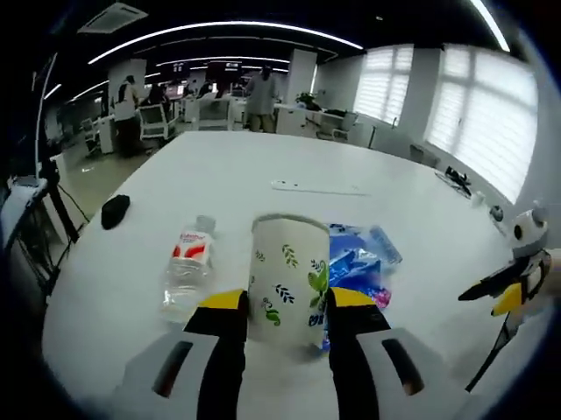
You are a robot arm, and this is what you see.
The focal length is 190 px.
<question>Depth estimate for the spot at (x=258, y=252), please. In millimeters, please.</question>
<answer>110</answer>
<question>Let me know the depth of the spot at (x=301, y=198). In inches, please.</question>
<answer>17.6</answer>
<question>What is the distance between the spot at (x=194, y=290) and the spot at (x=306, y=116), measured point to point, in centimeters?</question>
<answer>350.3</answer>
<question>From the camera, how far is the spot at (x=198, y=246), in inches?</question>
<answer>8.3</answer>
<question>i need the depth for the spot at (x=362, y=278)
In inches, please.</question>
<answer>8.8</answer>
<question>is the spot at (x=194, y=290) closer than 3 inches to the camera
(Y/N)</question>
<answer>N.</answer>
